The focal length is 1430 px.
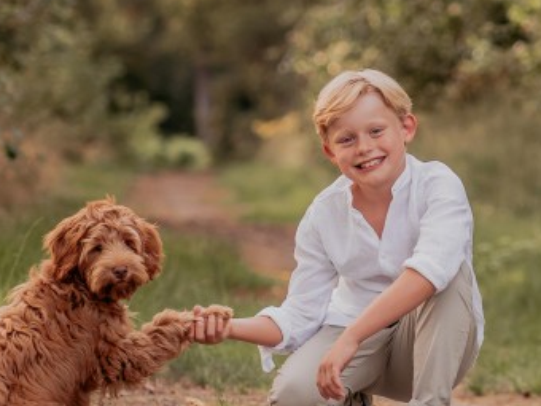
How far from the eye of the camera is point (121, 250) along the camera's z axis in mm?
4825

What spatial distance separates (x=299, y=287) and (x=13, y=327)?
1251 millimetres

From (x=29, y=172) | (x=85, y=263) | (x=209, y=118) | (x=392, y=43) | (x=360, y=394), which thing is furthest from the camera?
(x=209, y=118)

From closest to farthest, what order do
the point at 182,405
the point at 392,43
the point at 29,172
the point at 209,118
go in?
the point at 182,405, the point at 29,172, the point at 392,43, the point at 209,118

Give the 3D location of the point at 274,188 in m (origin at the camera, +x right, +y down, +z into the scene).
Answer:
(0.06, -0.23, 23.44)

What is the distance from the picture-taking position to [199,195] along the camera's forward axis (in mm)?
25755

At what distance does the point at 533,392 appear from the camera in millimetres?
8051

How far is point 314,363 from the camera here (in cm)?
550

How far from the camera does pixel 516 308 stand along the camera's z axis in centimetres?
1051

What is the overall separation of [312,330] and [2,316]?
127cm

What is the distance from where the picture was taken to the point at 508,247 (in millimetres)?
12477

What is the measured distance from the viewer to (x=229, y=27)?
37.5m

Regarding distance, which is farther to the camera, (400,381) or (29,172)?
(29,172)

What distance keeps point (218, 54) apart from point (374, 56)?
67.4ft

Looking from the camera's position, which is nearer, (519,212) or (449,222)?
(449,222)

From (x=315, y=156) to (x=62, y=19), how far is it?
11.0 metres

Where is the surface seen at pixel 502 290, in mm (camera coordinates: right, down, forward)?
(1745, 659, 10908)

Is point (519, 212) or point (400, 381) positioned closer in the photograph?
point (400, 381)

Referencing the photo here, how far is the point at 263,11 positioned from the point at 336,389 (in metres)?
33.1

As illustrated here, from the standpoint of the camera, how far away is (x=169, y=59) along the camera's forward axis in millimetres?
52285

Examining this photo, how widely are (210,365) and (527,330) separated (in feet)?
9.16

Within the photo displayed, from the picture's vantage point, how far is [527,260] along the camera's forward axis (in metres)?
11.9

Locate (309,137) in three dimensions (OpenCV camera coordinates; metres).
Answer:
(0.72, -1.22, 26.71)
